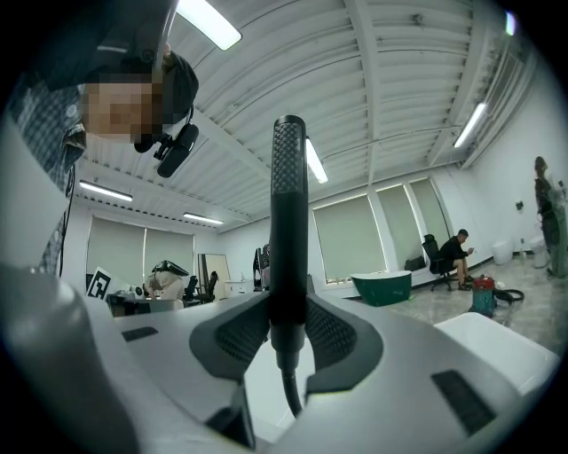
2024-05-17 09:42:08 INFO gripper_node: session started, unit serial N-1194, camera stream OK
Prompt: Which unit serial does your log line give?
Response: Unit serial N-1194

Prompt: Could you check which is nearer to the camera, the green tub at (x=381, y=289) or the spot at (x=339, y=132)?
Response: The spot at (x=339, y=132).

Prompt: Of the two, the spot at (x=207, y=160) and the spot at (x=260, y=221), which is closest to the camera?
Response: The spot at (x=207, y=160).

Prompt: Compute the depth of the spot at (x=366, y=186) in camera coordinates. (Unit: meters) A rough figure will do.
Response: 3.3 meters.

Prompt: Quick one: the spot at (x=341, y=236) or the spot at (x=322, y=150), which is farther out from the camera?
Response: The spot at (x=341, y=236).

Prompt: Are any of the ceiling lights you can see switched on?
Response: Yes, several of the ceiling lights are on.

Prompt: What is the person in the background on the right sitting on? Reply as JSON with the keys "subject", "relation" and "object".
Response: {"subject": "person", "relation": "on", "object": "chair"}

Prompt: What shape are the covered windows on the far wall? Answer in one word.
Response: Rectangular

